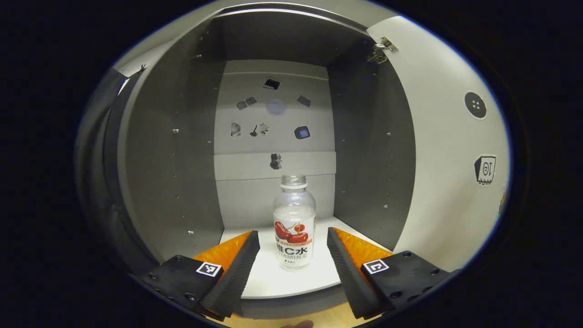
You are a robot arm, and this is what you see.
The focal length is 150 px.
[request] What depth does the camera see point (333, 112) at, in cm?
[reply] Approximately 43.8 centimeters
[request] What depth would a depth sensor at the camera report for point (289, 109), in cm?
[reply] Approximately 41.0 centimeters
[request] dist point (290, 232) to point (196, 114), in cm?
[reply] Approximately 27.7 centimeters
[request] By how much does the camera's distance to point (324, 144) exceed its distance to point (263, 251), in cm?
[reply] Approximately 16.6 centimeters
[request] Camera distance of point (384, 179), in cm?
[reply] Approximately 25.8 centimeters
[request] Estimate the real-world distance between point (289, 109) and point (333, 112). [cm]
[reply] Approximately 14.2 centimeters
